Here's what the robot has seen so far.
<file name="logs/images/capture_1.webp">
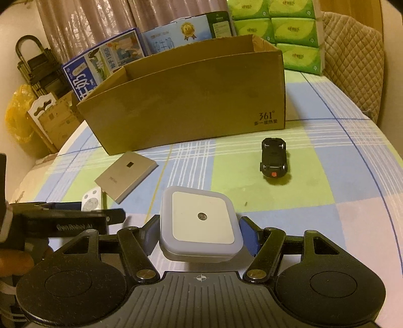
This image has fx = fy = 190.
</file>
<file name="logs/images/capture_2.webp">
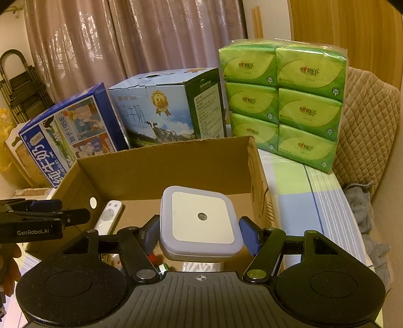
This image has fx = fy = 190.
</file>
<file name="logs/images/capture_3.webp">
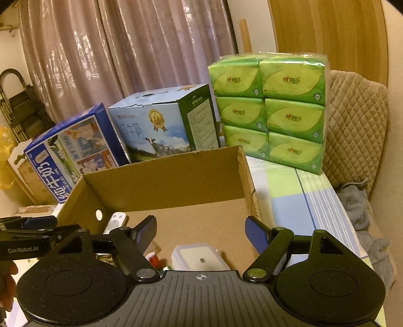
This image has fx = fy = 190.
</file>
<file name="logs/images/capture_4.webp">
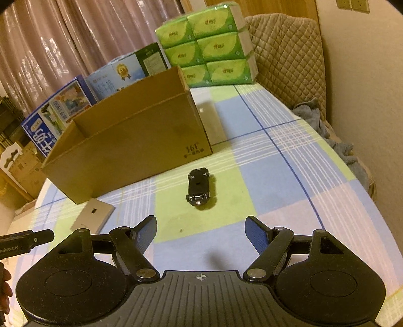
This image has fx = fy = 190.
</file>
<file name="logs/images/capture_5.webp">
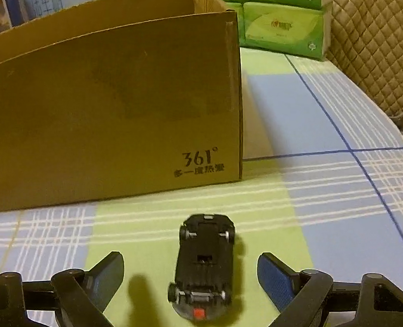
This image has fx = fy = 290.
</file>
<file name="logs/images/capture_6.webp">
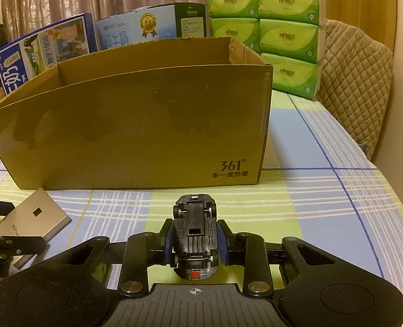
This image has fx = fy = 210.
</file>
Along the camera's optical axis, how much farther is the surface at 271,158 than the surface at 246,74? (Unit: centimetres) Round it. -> 11 cm
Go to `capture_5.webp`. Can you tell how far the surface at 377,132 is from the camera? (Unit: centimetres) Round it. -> 26 cm
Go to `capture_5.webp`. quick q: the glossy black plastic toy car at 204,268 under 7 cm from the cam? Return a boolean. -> false
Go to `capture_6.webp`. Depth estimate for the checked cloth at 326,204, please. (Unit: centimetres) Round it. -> 20 cm
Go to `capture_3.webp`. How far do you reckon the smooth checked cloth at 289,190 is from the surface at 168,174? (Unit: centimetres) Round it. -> 25 cm
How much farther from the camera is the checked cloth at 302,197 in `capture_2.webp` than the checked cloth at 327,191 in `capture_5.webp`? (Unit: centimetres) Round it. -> 11 cm
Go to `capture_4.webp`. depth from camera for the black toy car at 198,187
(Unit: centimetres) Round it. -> 27 cm
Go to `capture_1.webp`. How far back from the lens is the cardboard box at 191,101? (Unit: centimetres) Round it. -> 25 cm
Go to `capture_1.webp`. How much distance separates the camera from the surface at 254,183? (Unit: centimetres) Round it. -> 22 cm
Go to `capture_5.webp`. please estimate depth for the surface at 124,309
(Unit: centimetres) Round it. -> 15 cm
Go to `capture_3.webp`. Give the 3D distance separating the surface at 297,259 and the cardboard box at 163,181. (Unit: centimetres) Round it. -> 27 cm
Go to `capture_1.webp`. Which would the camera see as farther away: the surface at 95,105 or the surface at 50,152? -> the surface at 50,152
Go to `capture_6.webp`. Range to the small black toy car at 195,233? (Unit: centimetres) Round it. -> 12 cm
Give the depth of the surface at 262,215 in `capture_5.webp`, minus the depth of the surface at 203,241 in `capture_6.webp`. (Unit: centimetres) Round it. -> 8 cm
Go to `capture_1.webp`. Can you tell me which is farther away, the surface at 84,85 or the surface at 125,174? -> the surface at 84,85
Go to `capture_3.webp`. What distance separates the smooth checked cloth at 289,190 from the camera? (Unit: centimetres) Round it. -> 37 cm
